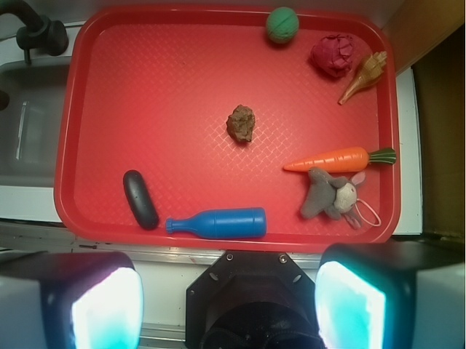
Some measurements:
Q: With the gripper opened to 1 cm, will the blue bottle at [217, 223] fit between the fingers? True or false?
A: False.
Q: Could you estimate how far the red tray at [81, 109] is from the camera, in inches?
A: 12.8 in.
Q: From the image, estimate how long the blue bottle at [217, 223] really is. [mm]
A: 120 mm.
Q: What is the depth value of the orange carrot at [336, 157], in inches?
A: 11.7 in.
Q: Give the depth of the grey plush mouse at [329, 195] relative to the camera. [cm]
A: 28.1 cm.
